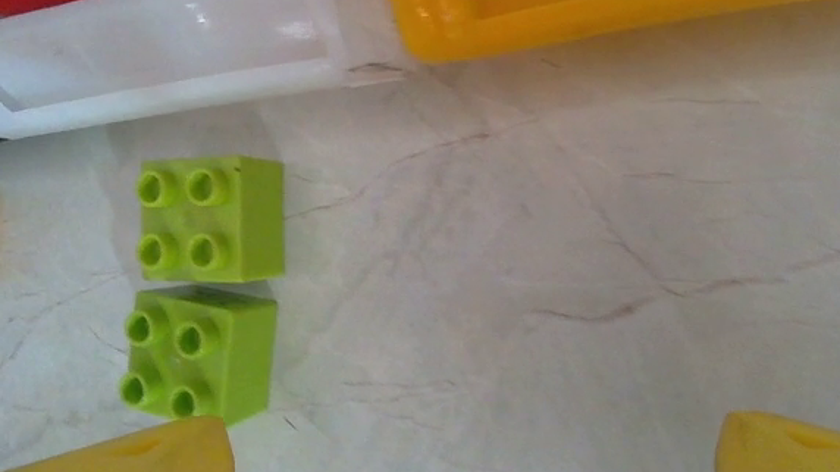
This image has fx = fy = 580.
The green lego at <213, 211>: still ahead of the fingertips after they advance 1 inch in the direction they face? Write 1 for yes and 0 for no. 1
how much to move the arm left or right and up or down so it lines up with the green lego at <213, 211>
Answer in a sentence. Aiming the tool tip at the green lego at <213, 211> without moving forward requires 2.5 inches to the left and 0.5 inches up.
